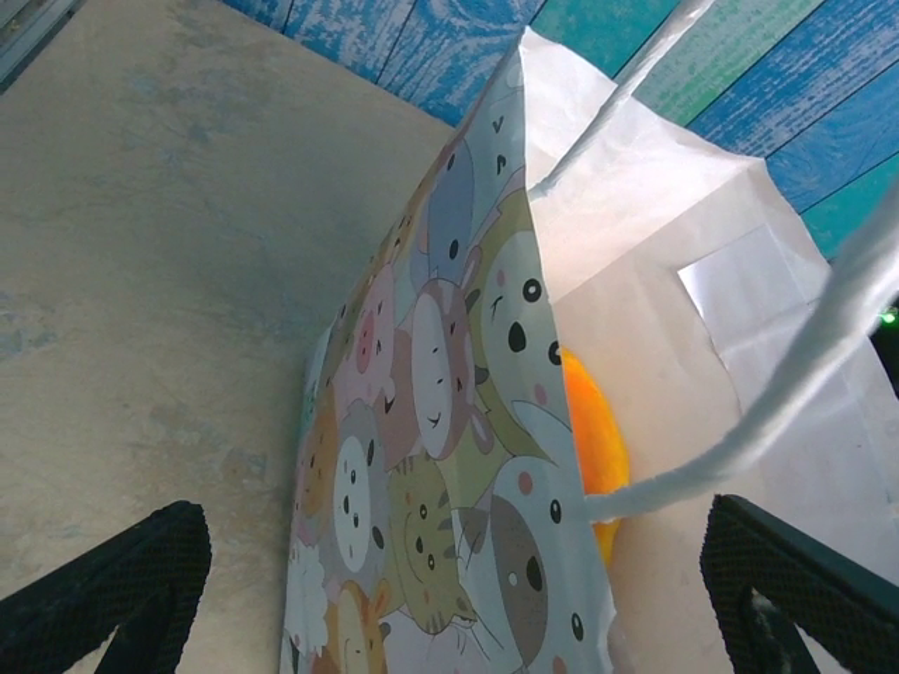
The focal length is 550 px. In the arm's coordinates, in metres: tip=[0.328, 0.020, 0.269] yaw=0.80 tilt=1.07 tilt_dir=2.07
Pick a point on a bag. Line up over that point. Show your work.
Bag: pixel (444, 551)
Going straight down, the gripper lands at: (230, 610)
Error right in the image ~ 0.026 m
Error up in the image ~ 0.006 m
Image right, in the arm's axes = (cos(yaw), sin(yaw)) = (cos(0.80), sin(0.80)) = (0.697, 0.717)
Image up, in the arm's axes = (-sin(yaw), cos(yaw)) = (-0.717, 0.697)
Move = error right * image right + error up * image up = 0.026 * (0.697, 0.717) + 0.006 * (-0.717, 0.697) = (0.014, 0.023) m
Goal = tip + move = (0.328, 0.020) + (0.014, 0.023) = (0.342, 0.043) m
Distance to move = sqrt(0.014**2 + 0.023**2) = 0.027 m
Lined up already (within 0.02 m)? 0.027 >= 0.02, so no
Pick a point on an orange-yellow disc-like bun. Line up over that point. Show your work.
Orange-yellow disc-like bun: pixel (600, 448)
Going straight down, the gripper lands at: (230, 610)
Error right in the image ~ 0.127 m
Error up in the image ~ 0.062 m
Image right, in the arm's axes = (cos(yaw), sin(yaw)) = (cos(0.80), sin(0.80)) = (0.697, 0.717)
Image up, in the arm's axes = (-sin(yaw), cos(yaw)) = (-0.717, 0.697)
Move = error right * image right + error up * image up = 0.127 * (0.697, 0.717) + 0.062 * (-0.717, 0.697) = (0.044, 0.134) m
Goal = tip + move = (0.328, 0.020) + (0.044, 0.134) = (0.372, 0.154) m
Distance to move = sqrt(0.044**2 + 0.134**2) = 0.141 m
Lined up already (within 0.02 m)? 0.141 >= 0.02, so no
